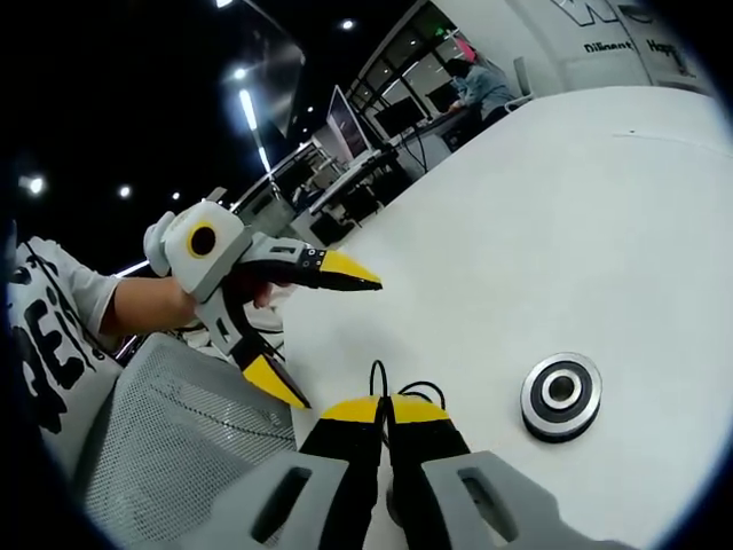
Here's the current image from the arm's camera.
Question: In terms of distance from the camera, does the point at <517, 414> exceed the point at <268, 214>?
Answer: no

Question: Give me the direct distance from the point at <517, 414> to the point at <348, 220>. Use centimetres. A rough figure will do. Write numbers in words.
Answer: three hundred seventy-five centimetres

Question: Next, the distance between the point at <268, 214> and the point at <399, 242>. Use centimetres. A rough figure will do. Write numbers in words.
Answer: four hundred ninety-two centimetres

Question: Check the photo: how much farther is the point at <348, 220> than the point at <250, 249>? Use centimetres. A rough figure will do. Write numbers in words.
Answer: three hundred forty-seven centimetres

